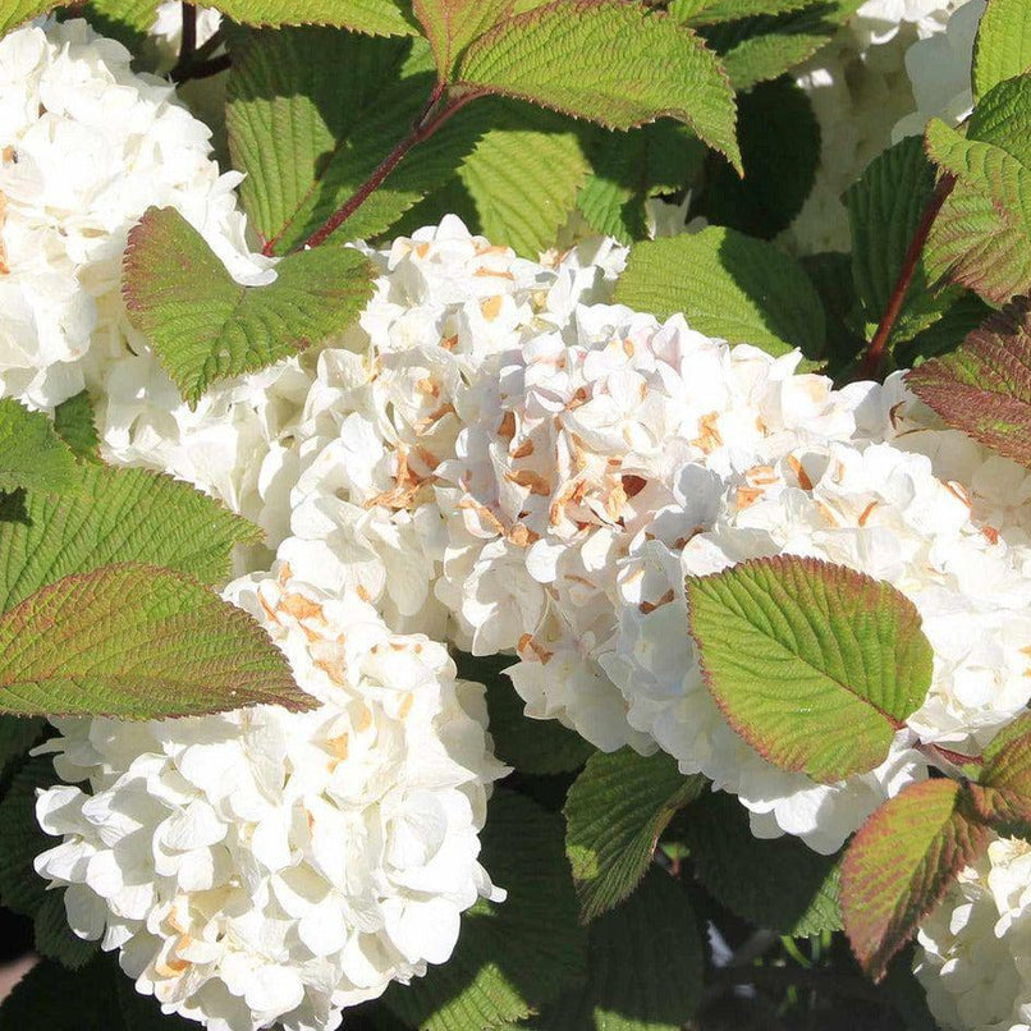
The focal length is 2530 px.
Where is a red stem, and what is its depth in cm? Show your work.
Position in the image: (905, 282)
Edges: (867, 379), (948, 172)
Apparent span = sqrt((948 - 867)^2 + (379 - 172)^2) = 222 px
Real span ≈ 4.8 cm
Distance = focal length * real span / apparent span = 2530 * 4.8 / 222 = 54.7 cm
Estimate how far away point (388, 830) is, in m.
0.496
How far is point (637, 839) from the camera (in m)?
0.492
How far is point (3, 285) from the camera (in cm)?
51.2
